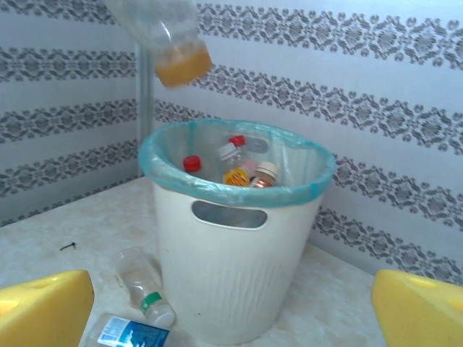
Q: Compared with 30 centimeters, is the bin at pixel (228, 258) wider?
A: no
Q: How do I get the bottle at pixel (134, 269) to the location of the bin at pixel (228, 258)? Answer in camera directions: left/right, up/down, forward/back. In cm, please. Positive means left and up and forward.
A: -17.7, +6.8, -16.5
